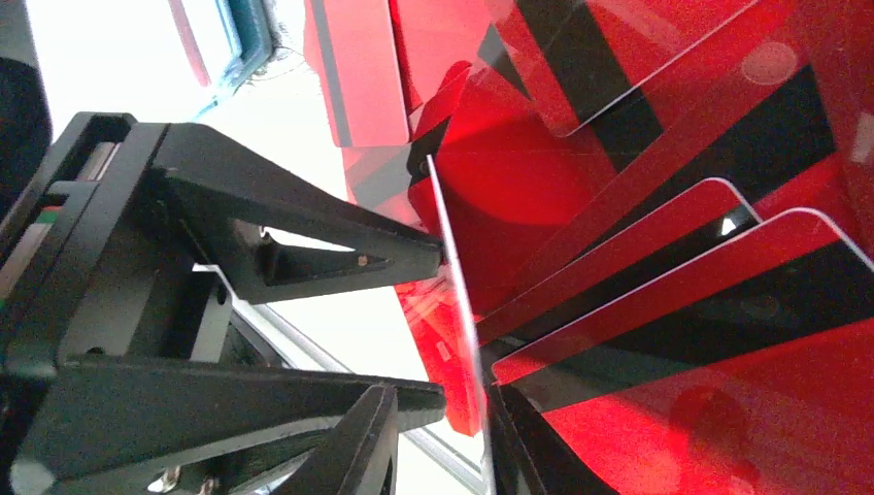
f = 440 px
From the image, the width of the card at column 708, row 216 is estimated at 0.4 in.
